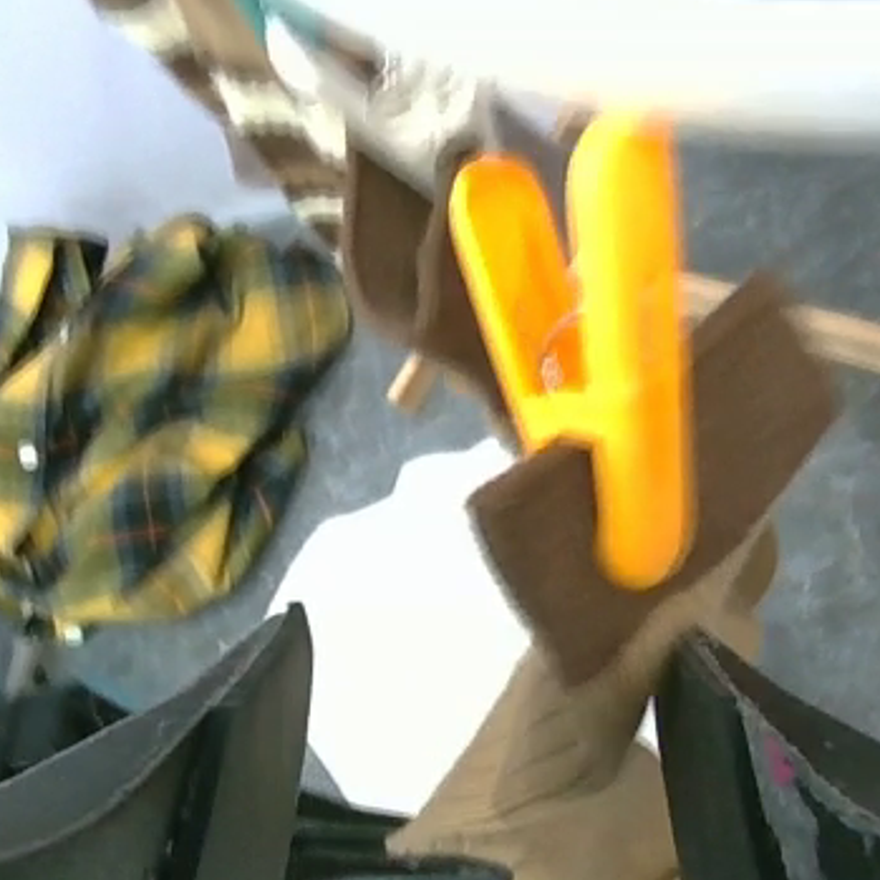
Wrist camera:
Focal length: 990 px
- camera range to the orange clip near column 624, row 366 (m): 0.113
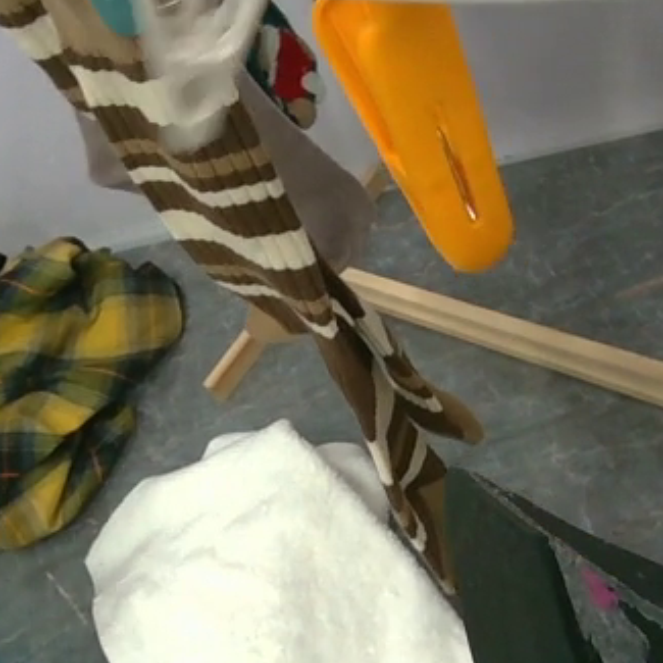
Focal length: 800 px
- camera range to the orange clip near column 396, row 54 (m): 0.128
